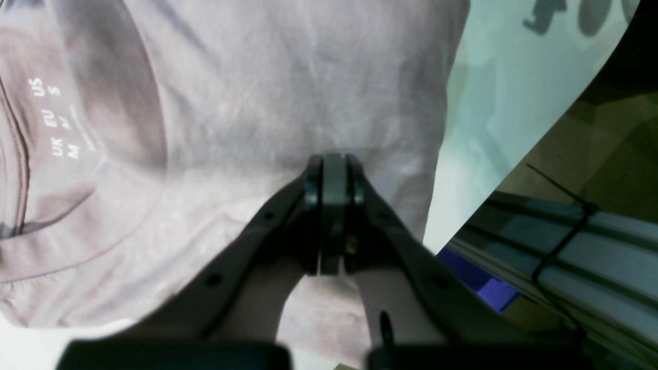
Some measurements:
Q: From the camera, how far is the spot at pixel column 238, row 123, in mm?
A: 150
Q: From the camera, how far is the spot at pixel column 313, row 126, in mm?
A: 155
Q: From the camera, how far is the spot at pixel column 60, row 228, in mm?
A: 166
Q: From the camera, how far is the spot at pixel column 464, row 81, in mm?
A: 186
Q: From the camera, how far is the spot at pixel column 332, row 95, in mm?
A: 152
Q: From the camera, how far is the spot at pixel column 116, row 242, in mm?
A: 170
